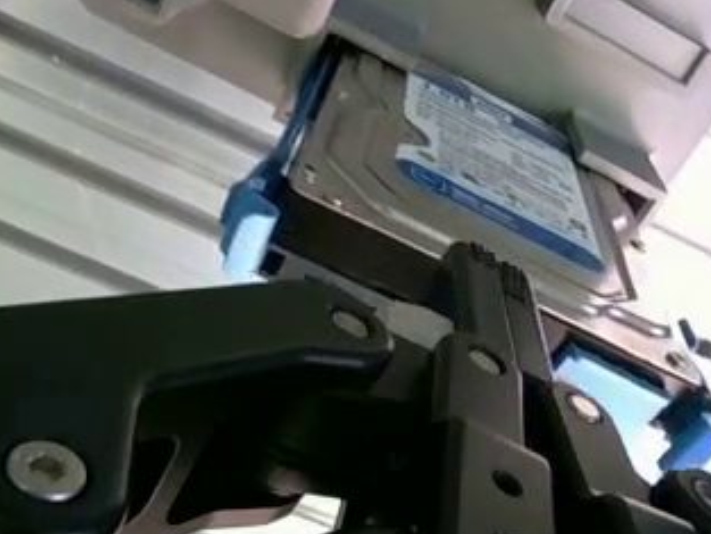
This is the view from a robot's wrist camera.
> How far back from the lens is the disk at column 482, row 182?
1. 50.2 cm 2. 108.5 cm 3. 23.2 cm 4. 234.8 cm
3.
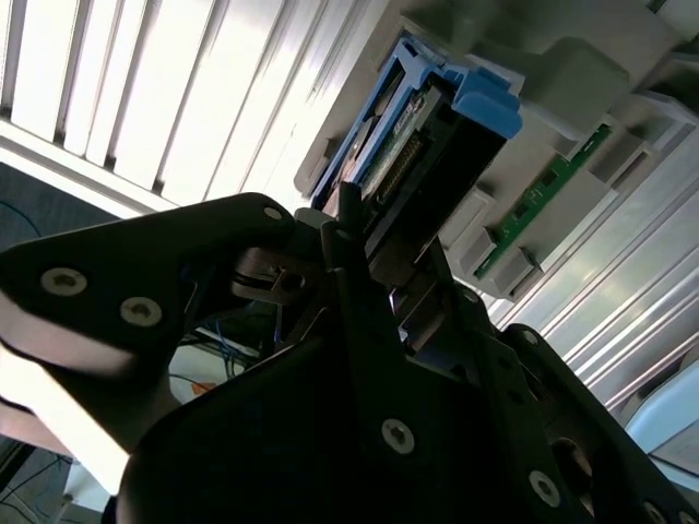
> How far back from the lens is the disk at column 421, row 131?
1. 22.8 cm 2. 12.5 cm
2.
